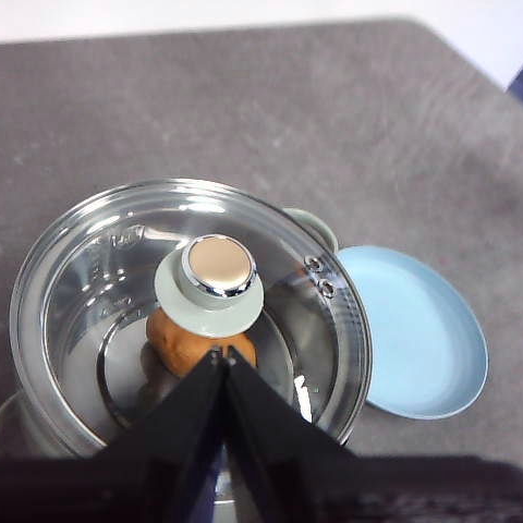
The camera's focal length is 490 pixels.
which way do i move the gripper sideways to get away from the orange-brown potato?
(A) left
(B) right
(B) right
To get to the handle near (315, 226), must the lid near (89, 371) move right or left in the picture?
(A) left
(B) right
(B) right
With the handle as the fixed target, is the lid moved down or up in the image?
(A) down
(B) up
(B) up
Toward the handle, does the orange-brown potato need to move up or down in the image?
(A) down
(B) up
(B) up
